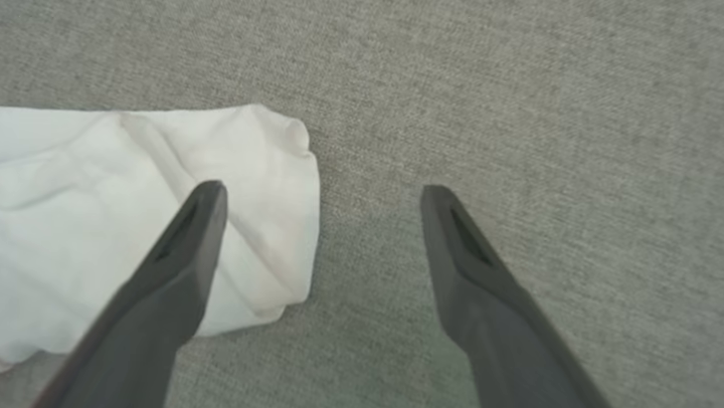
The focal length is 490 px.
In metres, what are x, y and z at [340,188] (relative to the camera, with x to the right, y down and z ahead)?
(-0.006, -0.004, 0.139)

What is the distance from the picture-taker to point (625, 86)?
0.137 metres

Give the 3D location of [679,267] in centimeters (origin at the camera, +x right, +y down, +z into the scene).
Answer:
(8.0, 1.6, 13.4)

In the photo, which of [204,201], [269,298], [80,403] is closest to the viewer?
[80,403]

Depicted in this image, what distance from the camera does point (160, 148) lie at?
127 mm

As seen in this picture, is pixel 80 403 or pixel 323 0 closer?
pixel 80 403

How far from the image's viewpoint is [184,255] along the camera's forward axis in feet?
0.269

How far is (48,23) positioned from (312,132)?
0.101 metres

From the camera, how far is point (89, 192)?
0.118 meters

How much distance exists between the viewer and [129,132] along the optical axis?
0.399 feet

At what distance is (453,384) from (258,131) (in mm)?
85

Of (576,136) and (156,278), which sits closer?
(156,278)

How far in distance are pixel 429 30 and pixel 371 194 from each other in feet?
0.167

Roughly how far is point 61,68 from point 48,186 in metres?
0.053

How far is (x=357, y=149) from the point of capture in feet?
0.457

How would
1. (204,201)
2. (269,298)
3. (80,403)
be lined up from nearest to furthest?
1. (80,403)
2. (204,201)
3. (269,298)

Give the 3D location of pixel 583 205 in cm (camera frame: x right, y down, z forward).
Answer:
(5.8, 0.0, 13.6)

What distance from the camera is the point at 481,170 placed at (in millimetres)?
137

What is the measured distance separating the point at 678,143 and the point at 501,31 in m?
0.054

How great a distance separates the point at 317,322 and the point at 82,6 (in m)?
0.128

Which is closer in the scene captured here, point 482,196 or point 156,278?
point 156,278

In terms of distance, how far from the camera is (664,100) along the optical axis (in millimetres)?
136

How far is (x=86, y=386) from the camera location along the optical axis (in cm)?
6.0
